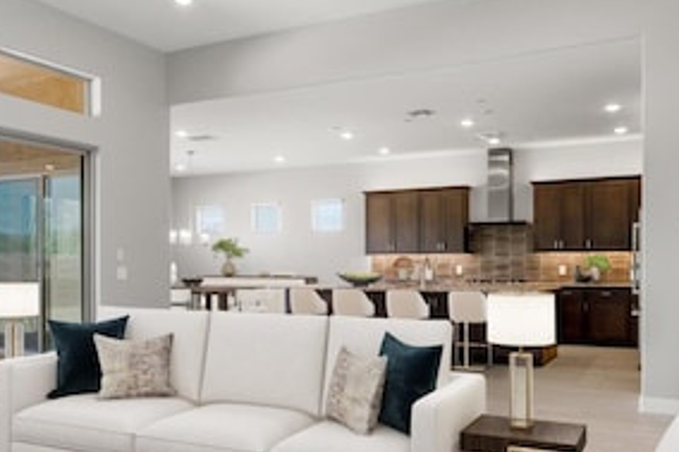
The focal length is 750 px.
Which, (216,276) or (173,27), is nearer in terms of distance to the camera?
(173,27)

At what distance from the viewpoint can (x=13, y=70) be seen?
631 cm

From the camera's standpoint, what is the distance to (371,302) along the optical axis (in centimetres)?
887

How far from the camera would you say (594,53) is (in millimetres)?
6802

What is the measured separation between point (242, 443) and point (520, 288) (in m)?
7.32

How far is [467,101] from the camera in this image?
880 centimetres

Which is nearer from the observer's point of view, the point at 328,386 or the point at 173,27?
the point at 328,386

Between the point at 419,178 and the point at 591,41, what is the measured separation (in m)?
7.07

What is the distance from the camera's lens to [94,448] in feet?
11.4

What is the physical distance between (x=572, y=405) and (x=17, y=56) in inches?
219

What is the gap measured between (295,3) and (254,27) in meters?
0.76

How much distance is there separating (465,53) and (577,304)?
611 cm

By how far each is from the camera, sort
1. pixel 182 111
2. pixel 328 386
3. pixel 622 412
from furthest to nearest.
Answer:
pixel 182 111, pixel 622 412, pixel 328 386

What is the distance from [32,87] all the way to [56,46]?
1.39 ft

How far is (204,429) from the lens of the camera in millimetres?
3339

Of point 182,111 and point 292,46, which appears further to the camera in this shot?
point 182,111

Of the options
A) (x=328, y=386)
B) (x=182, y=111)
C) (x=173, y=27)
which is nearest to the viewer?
(x=328, y=386)

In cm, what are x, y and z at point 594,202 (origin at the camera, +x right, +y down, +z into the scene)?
(383, -33, 1167)

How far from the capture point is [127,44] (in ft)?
24.4

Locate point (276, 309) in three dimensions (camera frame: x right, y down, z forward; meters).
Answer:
(-0.76, 0.99, 8.67)

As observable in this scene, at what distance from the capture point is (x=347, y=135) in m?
10.9

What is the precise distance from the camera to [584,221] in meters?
11.7

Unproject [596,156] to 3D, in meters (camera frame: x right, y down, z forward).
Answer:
(3.89, -1.03, 11.80)
